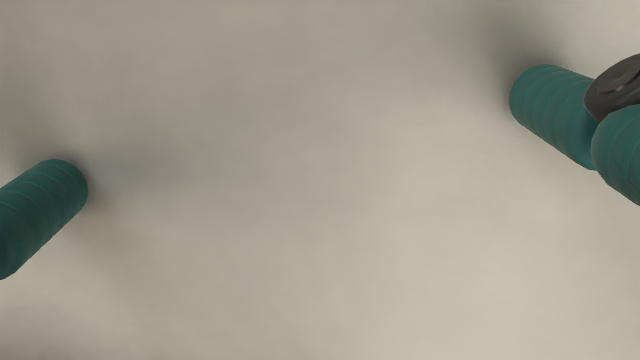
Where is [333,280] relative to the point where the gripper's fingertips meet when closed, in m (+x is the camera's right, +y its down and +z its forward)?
(0.003, 0.005, 0.002)

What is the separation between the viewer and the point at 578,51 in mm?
144

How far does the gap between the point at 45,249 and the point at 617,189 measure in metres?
0.141

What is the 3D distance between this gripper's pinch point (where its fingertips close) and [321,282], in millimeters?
6

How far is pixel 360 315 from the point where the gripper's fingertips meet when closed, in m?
0.020

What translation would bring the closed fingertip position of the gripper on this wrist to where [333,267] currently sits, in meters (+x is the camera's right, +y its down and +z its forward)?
(0.003, 0.001, 0.000)

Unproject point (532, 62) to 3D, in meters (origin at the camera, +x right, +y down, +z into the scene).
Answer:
(0.051, -0.028, 0.145)

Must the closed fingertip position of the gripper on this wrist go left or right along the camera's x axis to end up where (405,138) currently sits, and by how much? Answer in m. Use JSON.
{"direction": "right", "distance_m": 0.021}

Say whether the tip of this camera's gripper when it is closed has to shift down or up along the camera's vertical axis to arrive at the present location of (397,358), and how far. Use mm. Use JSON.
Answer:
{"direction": "down", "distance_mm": 29}

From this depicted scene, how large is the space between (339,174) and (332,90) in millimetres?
22

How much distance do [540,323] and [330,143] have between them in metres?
0.079

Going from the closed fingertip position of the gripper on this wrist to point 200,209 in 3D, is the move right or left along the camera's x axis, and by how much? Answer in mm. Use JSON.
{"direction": "left", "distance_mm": 32}

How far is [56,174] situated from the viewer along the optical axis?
5.76 inches

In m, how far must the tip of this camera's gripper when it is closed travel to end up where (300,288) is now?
0.010

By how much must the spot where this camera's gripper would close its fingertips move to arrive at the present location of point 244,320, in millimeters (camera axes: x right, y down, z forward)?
(-22, 17, 7)

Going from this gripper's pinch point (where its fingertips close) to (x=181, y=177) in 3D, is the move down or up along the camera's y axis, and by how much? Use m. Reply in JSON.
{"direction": "up", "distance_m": 0.023}

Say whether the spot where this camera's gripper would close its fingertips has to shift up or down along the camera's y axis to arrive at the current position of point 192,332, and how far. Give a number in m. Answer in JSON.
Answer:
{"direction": "down", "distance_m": 0.021}

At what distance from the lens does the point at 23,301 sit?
0.561 feet

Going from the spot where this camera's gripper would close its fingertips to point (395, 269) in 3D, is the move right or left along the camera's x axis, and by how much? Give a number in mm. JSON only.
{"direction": "right", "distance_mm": 20}

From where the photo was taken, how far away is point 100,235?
0.536ft
